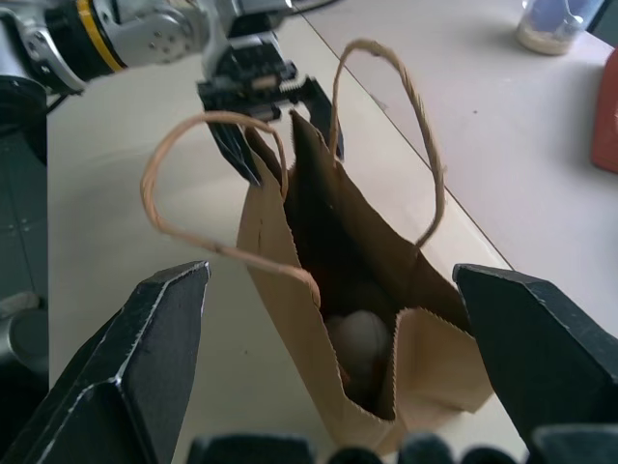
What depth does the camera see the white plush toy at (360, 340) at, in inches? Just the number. 9.9
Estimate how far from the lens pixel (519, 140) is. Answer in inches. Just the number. 17.0
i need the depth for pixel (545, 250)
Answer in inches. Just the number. 13.5
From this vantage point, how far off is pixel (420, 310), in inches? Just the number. 5.9
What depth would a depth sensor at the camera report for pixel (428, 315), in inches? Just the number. 6.0
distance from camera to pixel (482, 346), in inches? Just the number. 3.4
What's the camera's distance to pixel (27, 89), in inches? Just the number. 11.4
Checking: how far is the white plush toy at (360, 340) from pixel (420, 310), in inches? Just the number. 4.3
